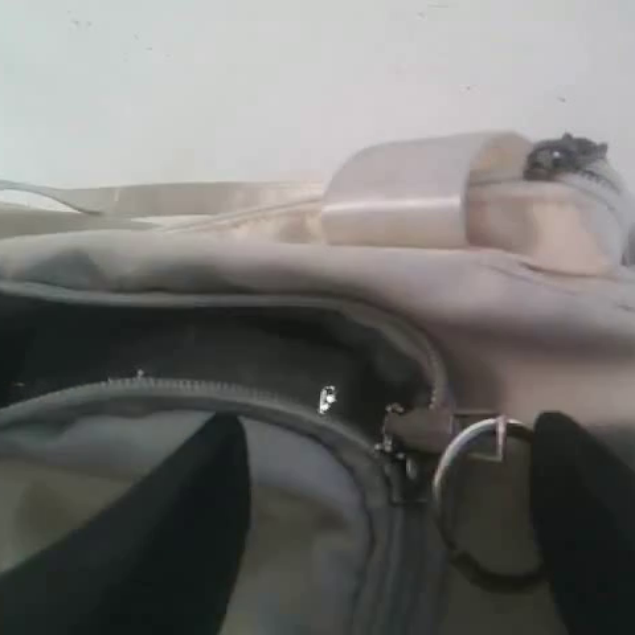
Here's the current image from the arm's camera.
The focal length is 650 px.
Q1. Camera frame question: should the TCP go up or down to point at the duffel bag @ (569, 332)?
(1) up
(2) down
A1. (1) up

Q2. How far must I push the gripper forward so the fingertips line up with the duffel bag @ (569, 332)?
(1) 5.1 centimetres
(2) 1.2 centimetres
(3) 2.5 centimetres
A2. (2) 1.2 centimetres

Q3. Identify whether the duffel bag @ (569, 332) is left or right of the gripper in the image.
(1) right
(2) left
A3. (1) right

